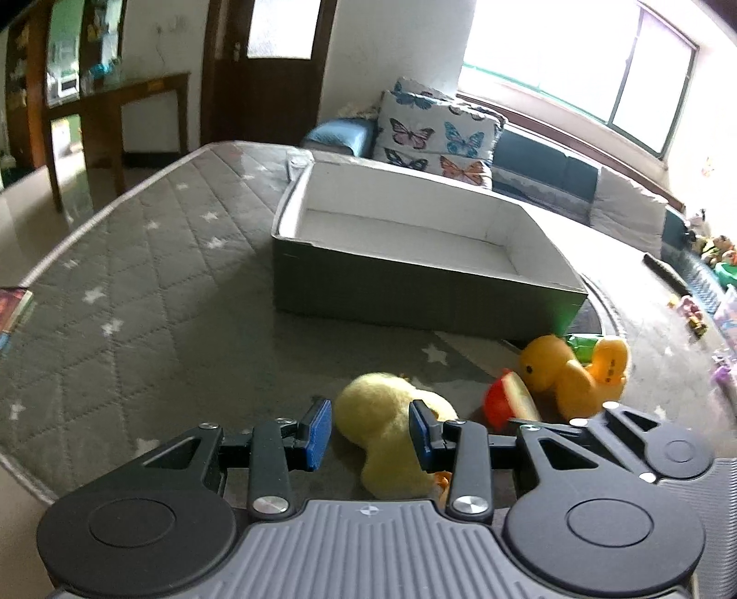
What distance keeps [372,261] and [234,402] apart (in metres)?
0.13

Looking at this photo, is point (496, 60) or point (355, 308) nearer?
point (355, 308)

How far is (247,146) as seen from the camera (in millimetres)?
596

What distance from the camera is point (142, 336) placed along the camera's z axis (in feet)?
0.75

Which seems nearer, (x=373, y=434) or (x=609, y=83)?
(x=373, y=434)

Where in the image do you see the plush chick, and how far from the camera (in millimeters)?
(383,424), 175 millimeters

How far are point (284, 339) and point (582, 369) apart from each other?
0.749 feet

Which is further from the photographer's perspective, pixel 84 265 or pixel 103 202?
pixel 103 202

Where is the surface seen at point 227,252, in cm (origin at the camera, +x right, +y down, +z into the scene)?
(-14.5, -7.4, 32.3)

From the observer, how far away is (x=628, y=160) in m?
1.94

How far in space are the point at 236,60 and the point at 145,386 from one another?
2.50m

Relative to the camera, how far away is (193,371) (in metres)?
0.22

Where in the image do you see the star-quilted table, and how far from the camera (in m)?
(138, 286), 0.266 m

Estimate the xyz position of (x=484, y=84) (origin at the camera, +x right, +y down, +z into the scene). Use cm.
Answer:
(81.4, -172.4, 191.7)

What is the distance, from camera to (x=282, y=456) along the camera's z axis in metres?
0.08

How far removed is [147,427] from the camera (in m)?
0.18

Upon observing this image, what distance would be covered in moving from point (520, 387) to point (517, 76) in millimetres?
2743

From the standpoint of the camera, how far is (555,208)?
1.72 meters

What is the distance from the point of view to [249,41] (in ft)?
5.38
